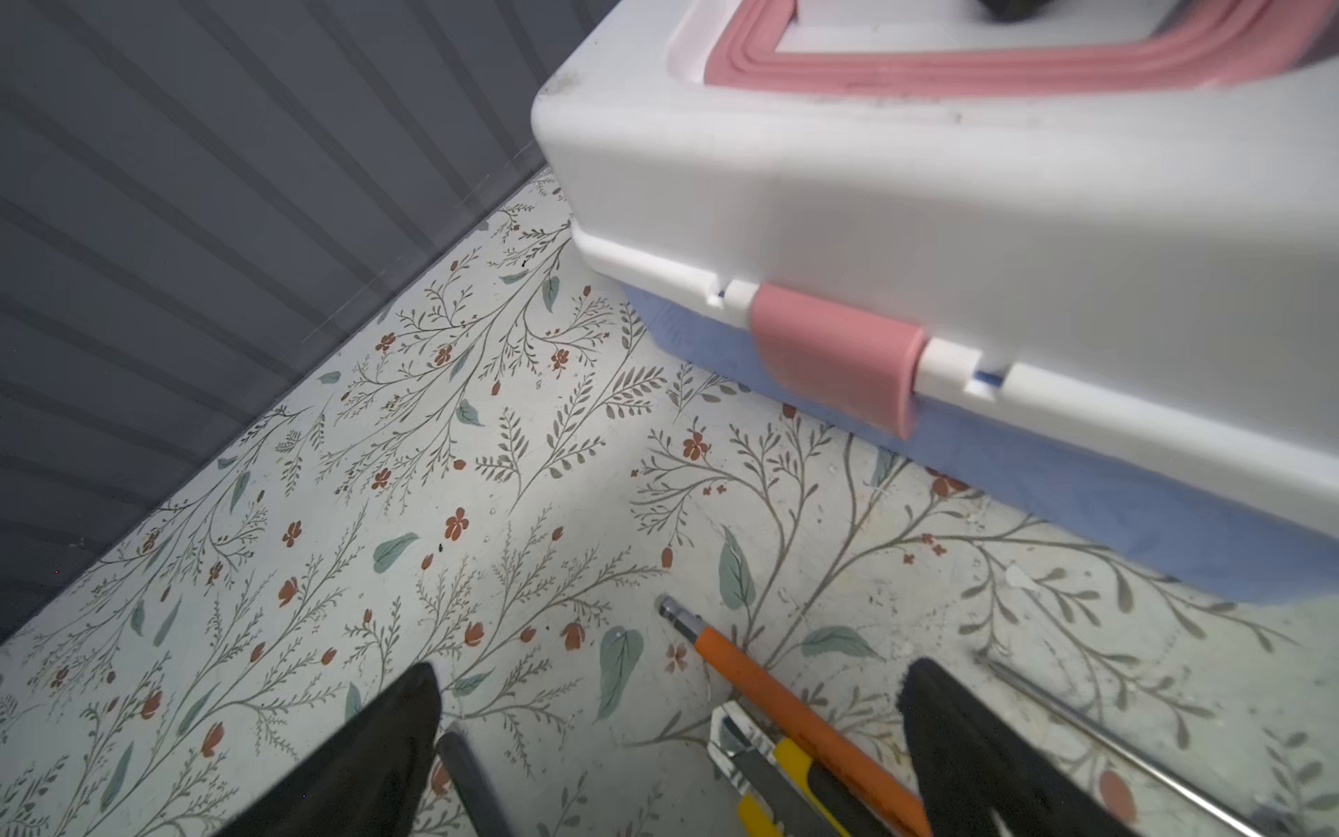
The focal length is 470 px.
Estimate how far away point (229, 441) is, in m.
0.444
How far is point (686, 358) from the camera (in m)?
0.247
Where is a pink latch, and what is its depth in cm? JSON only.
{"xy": [844, 356], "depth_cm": 12.8}
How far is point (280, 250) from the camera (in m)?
0.383
